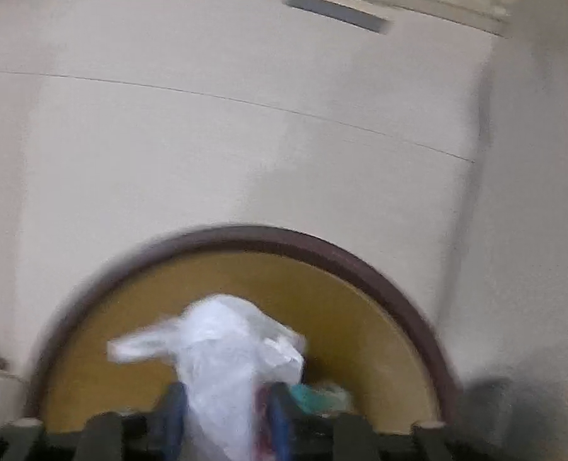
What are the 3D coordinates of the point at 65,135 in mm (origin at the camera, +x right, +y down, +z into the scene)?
(-470, -219, 935)

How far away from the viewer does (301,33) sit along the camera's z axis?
100.3 cm

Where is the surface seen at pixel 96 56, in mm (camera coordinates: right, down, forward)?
(-445, -439, 1032)

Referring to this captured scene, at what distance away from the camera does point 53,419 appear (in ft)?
0.767

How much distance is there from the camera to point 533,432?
247 mm

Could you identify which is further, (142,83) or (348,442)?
(142,83)

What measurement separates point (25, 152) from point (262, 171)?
1.782ft

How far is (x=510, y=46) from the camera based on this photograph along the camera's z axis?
726mm

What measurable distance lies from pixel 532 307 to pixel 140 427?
341 millimetres

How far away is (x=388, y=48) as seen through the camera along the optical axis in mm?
971

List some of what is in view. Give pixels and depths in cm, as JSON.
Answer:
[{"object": "bin", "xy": [285, 241], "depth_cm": 23.8}]

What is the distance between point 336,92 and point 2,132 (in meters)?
0.776

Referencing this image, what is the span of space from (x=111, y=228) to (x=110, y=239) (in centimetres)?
2.1

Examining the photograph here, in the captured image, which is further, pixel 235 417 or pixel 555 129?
pixel 555 129

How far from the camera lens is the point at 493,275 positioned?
0.496 metres

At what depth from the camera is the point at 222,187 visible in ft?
2.788

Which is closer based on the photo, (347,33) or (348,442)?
(348,442)

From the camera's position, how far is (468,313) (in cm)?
54.4
